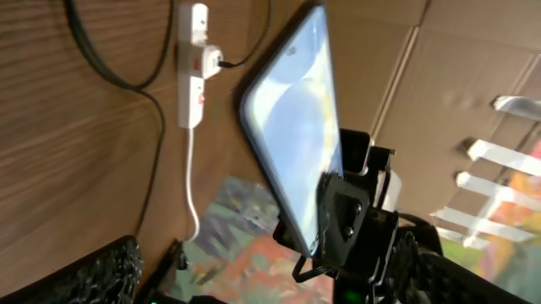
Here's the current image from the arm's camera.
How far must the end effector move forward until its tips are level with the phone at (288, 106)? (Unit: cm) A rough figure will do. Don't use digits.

Three centimetres.

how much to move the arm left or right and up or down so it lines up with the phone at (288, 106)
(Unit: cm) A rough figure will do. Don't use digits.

One centimetre right and four centimetres up.

